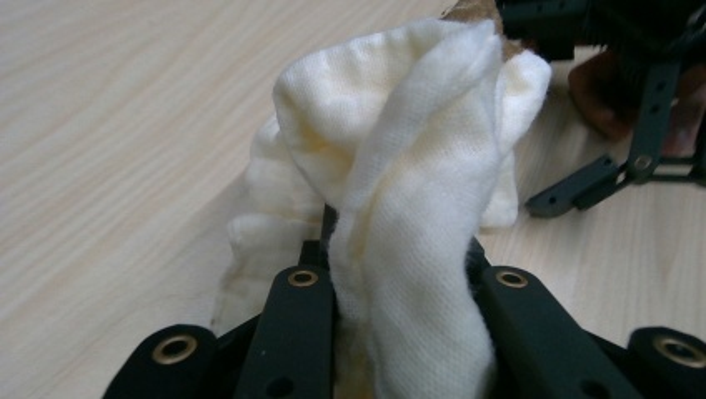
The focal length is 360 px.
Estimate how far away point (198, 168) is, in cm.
17.2
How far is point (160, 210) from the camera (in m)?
0.16
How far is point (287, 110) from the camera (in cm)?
9.3
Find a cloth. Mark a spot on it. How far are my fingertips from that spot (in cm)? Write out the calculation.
Where the fingertips would meet: pixel (383, 223), depth ≈ 11.4 cm
Cloth: pixel (405, 105), depth ≈ 7.0 cm
Forward = object depth − fingertip depth = 7.0 − 11.4 = -4.4 cm
Right of the fingertips ≈ 0.1 cm
Down from the fingertips ≈ -2.6 cm
Total distance = √(forward² + right² + down²) = √((-4.4)² + 0.1² + (-2.6)²) = 5.1 cm
